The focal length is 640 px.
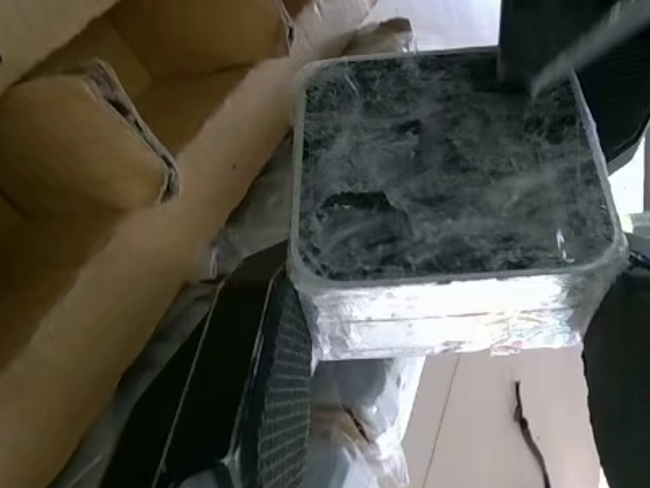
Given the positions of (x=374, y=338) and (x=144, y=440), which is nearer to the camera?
(x=144, y=440)

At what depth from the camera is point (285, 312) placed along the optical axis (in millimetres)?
79

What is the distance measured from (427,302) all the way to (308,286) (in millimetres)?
16

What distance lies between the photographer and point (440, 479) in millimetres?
286

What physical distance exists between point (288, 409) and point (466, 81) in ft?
0.185

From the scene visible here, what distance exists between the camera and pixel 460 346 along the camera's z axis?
97mm

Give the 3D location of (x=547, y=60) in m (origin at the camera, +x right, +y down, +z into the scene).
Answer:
(0.032, -0.026, 0.087)

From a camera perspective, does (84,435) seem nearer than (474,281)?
No

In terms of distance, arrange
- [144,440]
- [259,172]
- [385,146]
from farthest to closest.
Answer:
[259,172]
[385,146]
[144,440]

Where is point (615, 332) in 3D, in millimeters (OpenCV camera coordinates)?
(37, 11, 79)

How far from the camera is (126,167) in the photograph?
9.9 centimetres

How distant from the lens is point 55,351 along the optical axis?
0.096m

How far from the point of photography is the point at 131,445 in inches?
2.53

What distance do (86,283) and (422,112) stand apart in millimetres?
57

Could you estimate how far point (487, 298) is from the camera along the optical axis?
0.082 meters

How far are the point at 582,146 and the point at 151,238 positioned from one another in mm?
69

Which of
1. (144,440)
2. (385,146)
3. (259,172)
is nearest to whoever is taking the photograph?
(144,440)

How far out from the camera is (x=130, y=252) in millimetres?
105

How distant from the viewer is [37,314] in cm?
9.7

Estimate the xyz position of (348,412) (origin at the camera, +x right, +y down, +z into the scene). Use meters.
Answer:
(0.005, 0.031, 0.121)

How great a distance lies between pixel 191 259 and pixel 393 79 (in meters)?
0.045

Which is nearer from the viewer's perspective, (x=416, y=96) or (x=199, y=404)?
(x=199, y=404)
